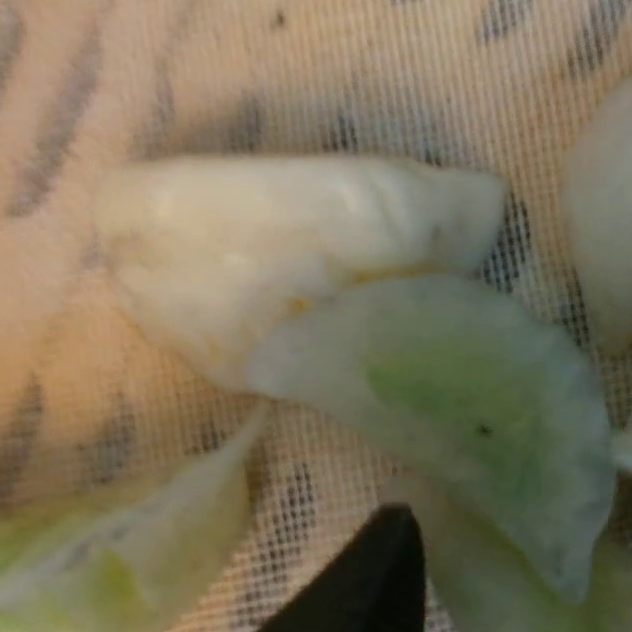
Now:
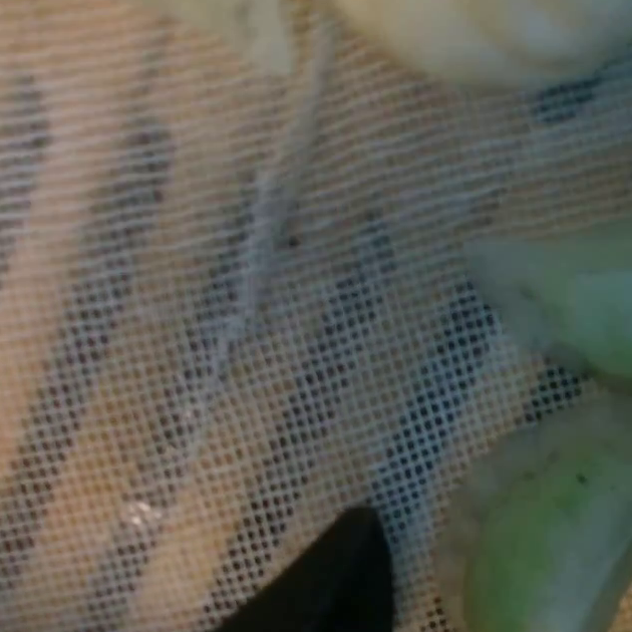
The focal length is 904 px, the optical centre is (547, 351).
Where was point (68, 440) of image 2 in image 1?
out of view
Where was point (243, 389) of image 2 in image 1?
out of view
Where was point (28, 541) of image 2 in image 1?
out of view
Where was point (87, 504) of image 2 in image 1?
out of view
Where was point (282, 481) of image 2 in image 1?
out of view
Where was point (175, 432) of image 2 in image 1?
out of view
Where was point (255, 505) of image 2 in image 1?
out of view
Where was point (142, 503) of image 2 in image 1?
out of view
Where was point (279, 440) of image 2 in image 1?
out of view
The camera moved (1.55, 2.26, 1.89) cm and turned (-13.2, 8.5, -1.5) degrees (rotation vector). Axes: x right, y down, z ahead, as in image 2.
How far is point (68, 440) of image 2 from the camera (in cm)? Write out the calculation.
Same point in image 1: out of view, so can't triangulate
Depth by eye ≈ 10.5 cm
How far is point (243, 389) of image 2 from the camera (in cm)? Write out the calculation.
Same point in image 1: out of view, so can't triangulate
Depth by eye ≈ 10.6 cm
